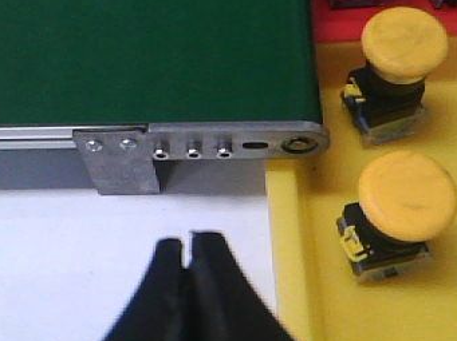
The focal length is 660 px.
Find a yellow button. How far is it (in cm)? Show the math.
Pixel: (408, 193)
Endpoints: (372, 160), (442, 230)
Apparent span = sqrt((442 - 372)^2 + (230 - 160)^2) = 99 px
True span: about 3.7 cm
Depth = focal length * true span / apparent span = 660 * 3.7 / 99 = 24.7 cm
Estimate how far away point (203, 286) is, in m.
0.093
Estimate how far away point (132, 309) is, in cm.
8.7
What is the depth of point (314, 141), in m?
0.294
